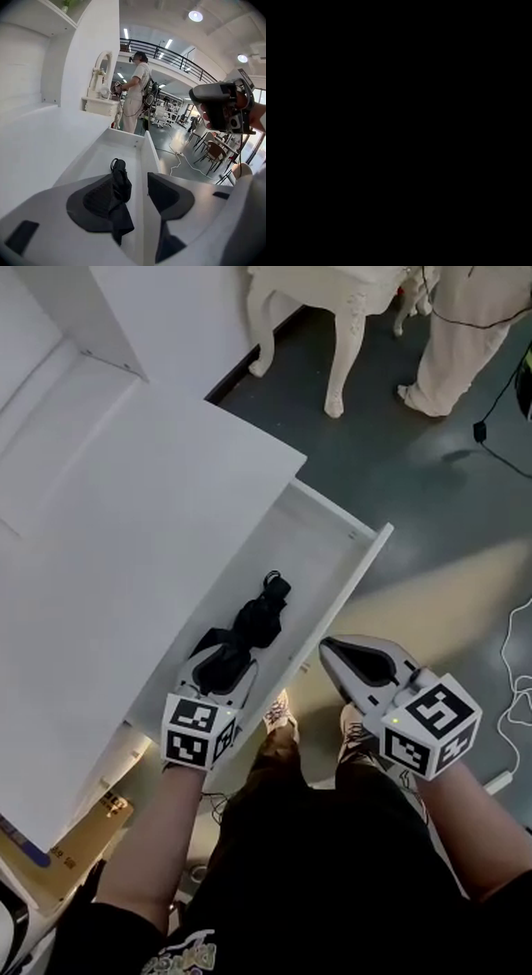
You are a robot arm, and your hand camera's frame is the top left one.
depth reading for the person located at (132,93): 116 centimeters
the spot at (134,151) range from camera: 41 centimeters
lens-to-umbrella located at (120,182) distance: 21 centimeters
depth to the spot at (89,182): 7 centimeters
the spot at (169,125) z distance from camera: 408 centimeters
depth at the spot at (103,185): 7 centimeters
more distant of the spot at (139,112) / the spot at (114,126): the spot at (114,126)
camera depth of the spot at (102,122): 34 centimeters
